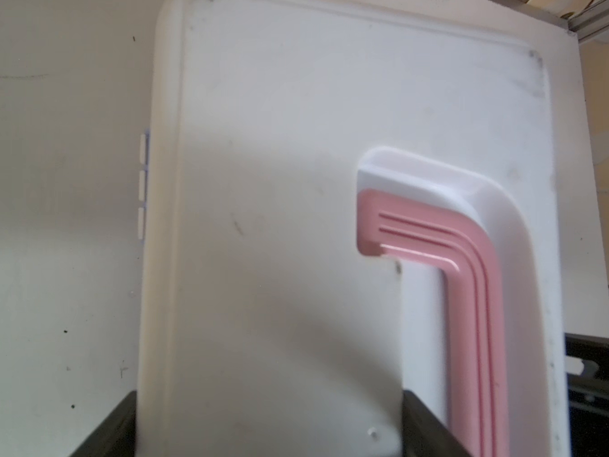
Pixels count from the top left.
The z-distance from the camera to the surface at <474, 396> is 107 mm.
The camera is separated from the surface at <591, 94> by 559 mm.
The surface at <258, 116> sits 82 mm from the camera.
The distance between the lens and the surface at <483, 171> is 106 mm.
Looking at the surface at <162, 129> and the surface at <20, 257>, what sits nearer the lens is the surface at <162, 129>.
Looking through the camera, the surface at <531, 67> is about 117 mm away.
